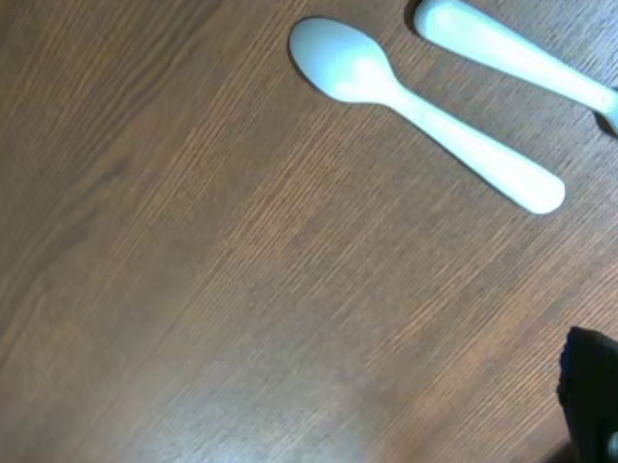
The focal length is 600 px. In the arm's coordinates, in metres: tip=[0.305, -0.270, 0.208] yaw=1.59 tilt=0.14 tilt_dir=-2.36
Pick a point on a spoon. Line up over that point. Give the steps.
Spoon: at (340, 58)
Spot straight below the gripper: (286, 78)
Error right in the image ≈ 0.025 m
Error up in the image ≈ 0.013 m
Image right, in the arm's axes = (cos(yaw), sin(yaw)) = (cos(1.59), sin(1.59)) = (-0.019, 1.000)
Image up, in the arm's axes = (-sin(yaw), cos(yaw)) = (-1.000, -0.019)
Move = error right · image right + error up · image up = 0.025 · (-0.019, 1.000) + 0.013 · (-1.000, -0.019) = (-0.013, 0.025) m
Goal = tip + move = (0.305, -0.270) + (-0.013, 0.025) = (0.292, -0.245) m
Length of the move = √((-0.013)² + 0.025²) = 0.028 m
Already lined up (within 0.02 m)? 0.028 ≥ 0.02, so no
